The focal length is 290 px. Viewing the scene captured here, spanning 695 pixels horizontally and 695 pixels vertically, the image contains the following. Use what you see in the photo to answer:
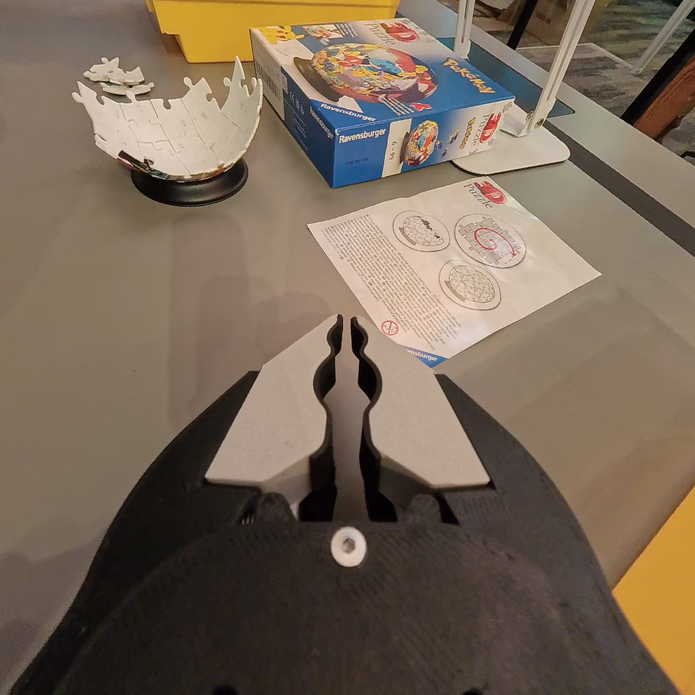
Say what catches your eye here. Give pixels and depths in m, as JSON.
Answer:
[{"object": "instruction sheet", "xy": [451, 263], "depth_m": 0.237}, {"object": "yellow bin", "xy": [210, 30], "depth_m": 0.326}, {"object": "black stand", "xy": [190, 184], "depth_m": 0.225}, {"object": "blue puzzle box", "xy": [379, 97], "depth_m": 0.251}, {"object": "half-built puzzle ball", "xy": [173, 127], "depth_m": 0.248}]

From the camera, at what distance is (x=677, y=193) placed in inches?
13.31

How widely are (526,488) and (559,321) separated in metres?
0.21

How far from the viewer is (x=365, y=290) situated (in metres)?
0.21

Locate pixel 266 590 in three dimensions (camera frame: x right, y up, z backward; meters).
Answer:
(-0.012, -0.037, -0.045)

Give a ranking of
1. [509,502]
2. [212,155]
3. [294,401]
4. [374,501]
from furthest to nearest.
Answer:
[212,155], [374,501], [294,401], [509,502]

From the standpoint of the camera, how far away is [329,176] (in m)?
0.26

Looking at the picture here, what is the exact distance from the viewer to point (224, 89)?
32.1 cm

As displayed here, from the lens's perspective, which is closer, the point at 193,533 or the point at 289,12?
the point at 193,533

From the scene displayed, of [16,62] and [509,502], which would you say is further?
[16,62]

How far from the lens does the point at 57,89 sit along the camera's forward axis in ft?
0.92

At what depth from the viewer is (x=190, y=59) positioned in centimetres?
33.4

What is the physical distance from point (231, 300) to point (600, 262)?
315 mm

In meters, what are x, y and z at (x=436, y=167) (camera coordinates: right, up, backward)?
(0.092, 0.185, -0.300)

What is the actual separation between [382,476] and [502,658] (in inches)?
1.41

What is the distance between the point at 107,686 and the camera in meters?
0.04

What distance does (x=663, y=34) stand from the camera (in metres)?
2.45

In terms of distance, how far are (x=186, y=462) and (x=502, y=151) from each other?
41.6cm
